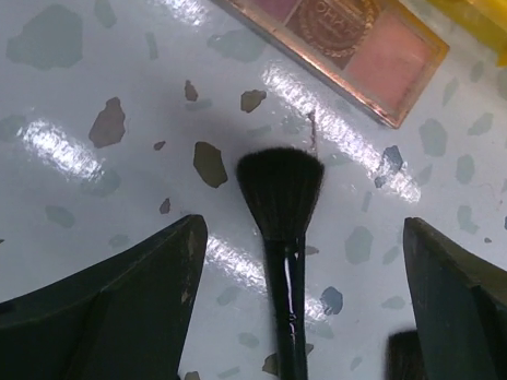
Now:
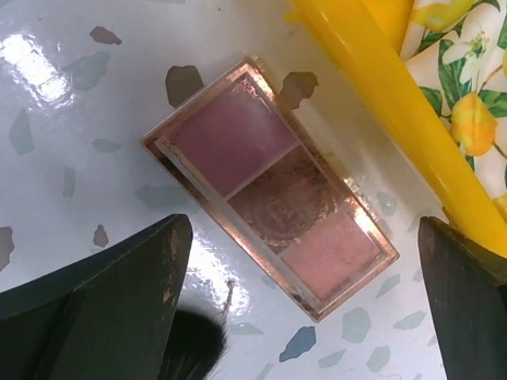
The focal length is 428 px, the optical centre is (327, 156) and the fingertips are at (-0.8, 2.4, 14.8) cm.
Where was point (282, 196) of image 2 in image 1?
[329, 6]
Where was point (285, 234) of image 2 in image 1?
[344, 43]
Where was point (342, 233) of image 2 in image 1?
[393, 33]
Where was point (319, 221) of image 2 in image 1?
[369, 25]
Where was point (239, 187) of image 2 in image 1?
[292, 11]
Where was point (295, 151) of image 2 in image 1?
out of view
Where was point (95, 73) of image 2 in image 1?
out of view
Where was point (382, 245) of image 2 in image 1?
[431, 39]
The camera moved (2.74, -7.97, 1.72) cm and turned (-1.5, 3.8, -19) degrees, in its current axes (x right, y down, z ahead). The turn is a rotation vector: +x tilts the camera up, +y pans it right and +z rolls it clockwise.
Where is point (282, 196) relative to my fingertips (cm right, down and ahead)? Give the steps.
Same point in image 1: (329, 6)
Lens distortion: small
Without the rotation = (329, 6) rotated by (1.5, -3.8, 19) degrees = (352, -2)
Parallax in y = -2 - 196 = -198 px
Pixels from centre = -2 - 156 = -158 px
Depth = (focal length * move down - pixels from centre * move ahead) / parallax = (428 * (-7.97) - (-158) * 1.72) / (-198) = (-3411.16 - (-271.76)) / (-198) = -3139.4 / (-198) = 15.9 cm
Right of the camera = (x - centre x) * depth / focal length = (282 - 327) * 15.9 / 428 = -1.7 cm
Down from the camera = (y - centre y) * depth / focal length = (196 - 156) * 15.9 / 428 = 1.5 cm
From the fingertips = (right, down, depth) - fingertips = (-1.7, 1.5, 15.9) - (-0.8, 2.4, 14.8) = (-0.9, -0.9, 1.1) cm
Would the fingertips close on that exact spot? maybe
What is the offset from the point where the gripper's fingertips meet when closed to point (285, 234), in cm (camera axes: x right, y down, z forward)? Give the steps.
Same point in image 1: (344, 43)
Lens distortion: small
Without the rotation = (344, 43) rotated by (1.5, -3.8, 19) degrees = (354, 39)
Parallax in y = 39 - 234 = -195 px
Pixels from centre = 39 - 156 = -117 px
Depth = (focal length * move down - pixels from centre * move ahead) / parallax = (428 * (-7.97) - (-117) * 1.72) / (-195) = (-3411.16 - (-201.24)) / (-195) = -3209.92 / (-195) = 16.5 cm
Right of the camera = (x - centre x) * depth / focal length = (285 - 327) * 16.5 / 428 = -1.6 cm
Down from the camera = (y - centre y) * depth / focal length = (234 - 156) * 16.5 / 428 = 3.0 cm
From the fingertips = (right, down, depth) - fingertips = (-1.6, 3.0, 16.5) - (-0.8, 2.4, 14.8) = (-0.8, 0.6, 1.7) cm
Would the fingertips close on that exact spot? maybe
